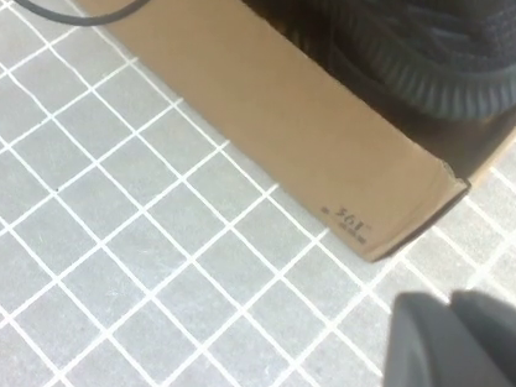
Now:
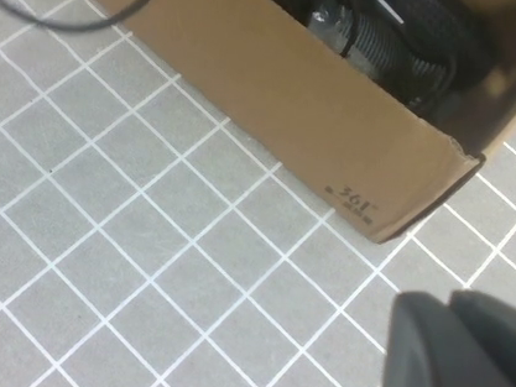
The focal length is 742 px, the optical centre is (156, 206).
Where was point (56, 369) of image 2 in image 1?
[59, 379]
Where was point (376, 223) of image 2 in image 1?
[369, 242]
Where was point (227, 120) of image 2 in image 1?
[226, 143]
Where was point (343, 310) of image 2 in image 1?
[335, 327]
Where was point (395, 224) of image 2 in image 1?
[387, 244]
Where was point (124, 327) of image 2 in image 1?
[125, 339]
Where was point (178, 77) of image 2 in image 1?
[180, 101]
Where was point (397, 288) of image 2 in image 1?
[388, 305]
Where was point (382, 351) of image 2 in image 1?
[372, 366]
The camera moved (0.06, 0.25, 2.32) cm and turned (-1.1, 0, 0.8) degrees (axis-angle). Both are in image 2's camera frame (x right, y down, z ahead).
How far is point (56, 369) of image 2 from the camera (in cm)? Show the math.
In image 1: (59, 379)
Lens distortion: small
Without the rotation = (59, 379) rotated by (1.1, 0, -0.8) degrees = (62, 365)
Disparity in x = 62 - 56 = 6 px, too small to triangulate
Estimated depth: about 43.5 cm
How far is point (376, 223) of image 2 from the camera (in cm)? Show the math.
In image 1: (369, 242)
Lens distortion: small
Without the rotation = (369, 242) rotated by (1.1, 0, -0.8) degrees = (369, 225)
Disparity in x = 369 - 376 = -7 px, too small to triangulate
Estimated depth: about 48.5 cm
